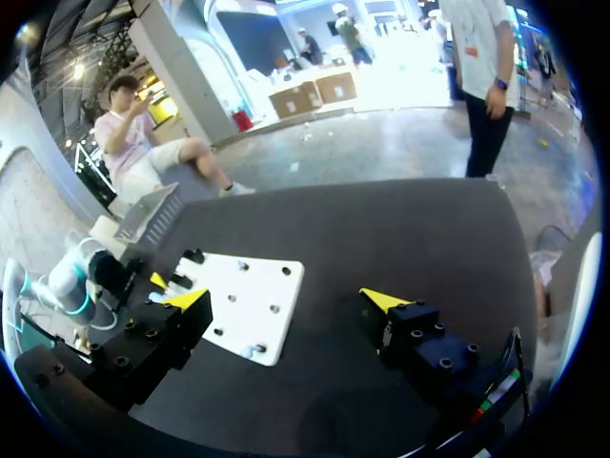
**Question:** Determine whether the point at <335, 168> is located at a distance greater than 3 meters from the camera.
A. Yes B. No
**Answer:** B

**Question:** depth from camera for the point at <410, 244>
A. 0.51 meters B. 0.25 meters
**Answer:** B

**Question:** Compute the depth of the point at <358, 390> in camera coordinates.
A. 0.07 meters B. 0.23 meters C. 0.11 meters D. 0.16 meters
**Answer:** D

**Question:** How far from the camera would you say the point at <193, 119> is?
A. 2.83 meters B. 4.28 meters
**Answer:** A

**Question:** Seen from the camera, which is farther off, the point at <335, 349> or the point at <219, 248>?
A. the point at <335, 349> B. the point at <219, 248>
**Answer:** B

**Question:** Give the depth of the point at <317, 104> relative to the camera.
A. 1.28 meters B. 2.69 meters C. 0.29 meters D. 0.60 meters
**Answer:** B

